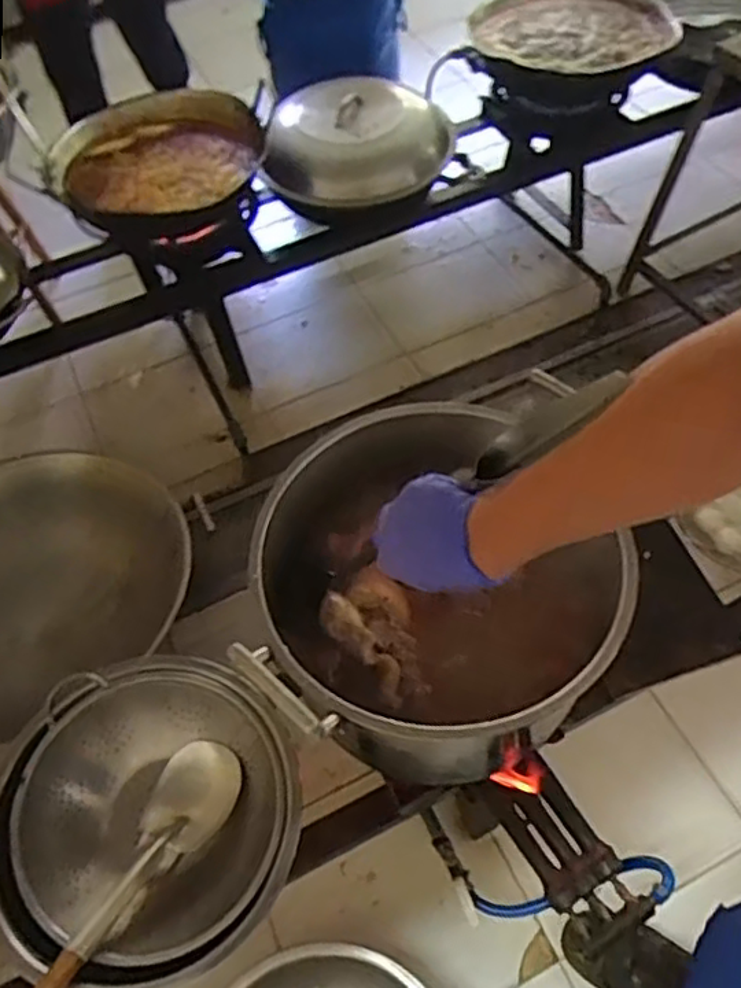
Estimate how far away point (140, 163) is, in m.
1.53
